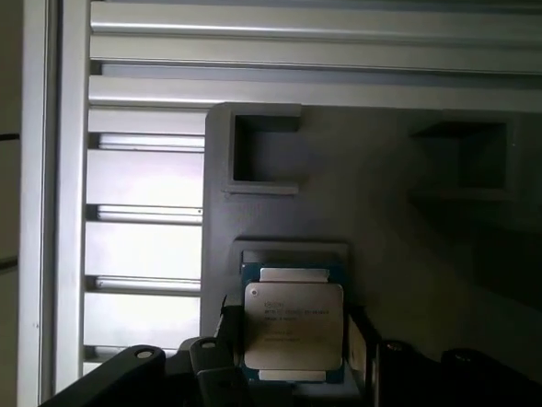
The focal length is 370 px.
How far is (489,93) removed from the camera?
0.645ft

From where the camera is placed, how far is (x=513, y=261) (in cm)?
19.3

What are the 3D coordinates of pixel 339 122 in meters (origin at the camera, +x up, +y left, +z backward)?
(0.043, -0.036, -0.192)

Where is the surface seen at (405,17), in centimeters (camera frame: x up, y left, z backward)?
(10.0, -7.2, -19.7)

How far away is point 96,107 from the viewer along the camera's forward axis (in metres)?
0.20

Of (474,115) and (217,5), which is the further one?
(217,5)

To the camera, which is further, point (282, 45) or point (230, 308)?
point (282, 45)

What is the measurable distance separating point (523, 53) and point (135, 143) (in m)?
0.22

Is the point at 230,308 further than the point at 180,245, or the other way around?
the point at 180,245

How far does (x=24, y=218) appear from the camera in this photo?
197mm

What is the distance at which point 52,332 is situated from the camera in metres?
0.20

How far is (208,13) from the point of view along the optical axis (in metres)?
0.20

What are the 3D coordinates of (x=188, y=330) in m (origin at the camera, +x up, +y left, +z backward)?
(-0.070, 0.046, -0.199)

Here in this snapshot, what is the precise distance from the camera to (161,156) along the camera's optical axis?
19.7 cm

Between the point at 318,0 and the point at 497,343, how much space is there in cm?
20.9

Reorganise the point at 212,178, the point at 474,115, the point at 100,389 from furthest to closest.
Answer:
the point at 212,178 > the point at 474,115 > the point at 100,389

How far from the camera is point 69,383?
19.9cm

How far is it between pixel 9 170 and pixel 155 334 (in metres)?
1.07

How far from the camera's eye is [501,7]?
19.8 cm

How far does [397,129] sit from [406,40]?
5.0 centimetres

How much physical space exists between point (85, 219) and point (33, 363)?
8.6 centimetres

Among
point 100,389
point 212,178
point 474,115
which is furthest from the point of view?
point 212,178

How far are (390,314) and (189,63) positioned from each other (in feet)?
0.57
